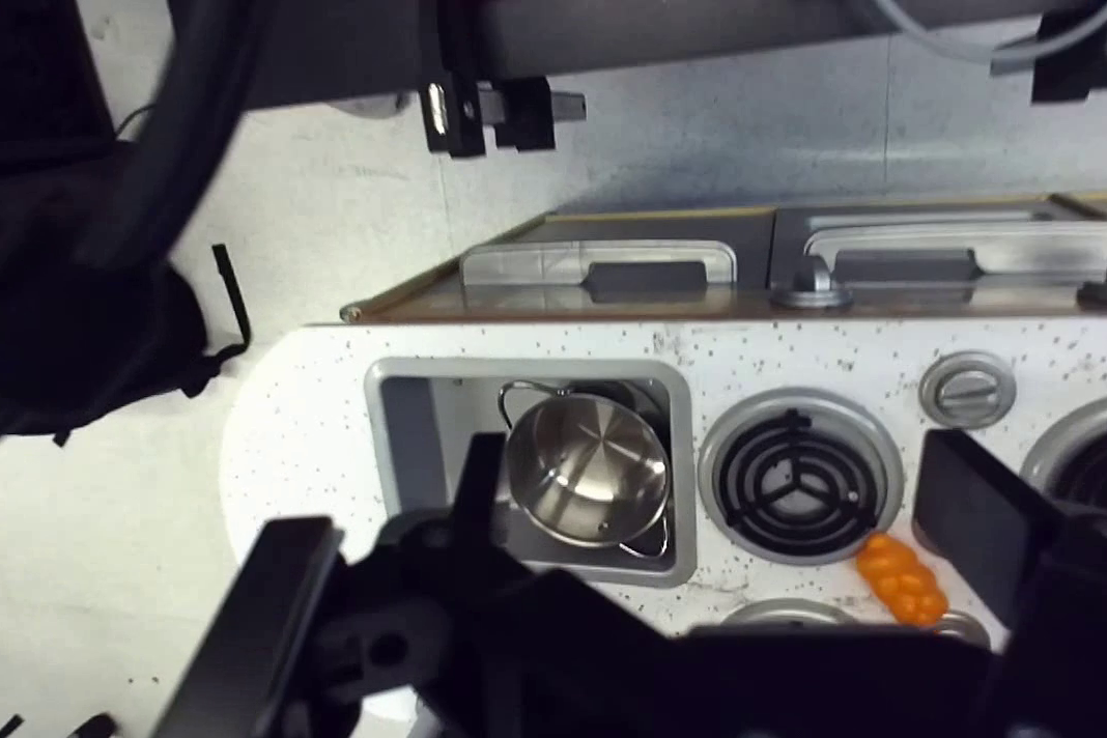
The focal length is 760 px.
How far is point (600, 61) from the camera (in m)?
0.347
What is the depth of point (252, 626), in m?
0.091
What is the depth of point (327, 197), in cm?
118.1
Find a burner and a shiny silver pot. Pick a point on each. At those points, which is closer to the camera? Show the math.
Burner: pixel (801, 462), depth ≈ 51.4 cm
Shiny silver pot: pixel (585, 452), depth ≈ 58.5 cm
Comparison: 51.4 < 58.5
Answer: burner
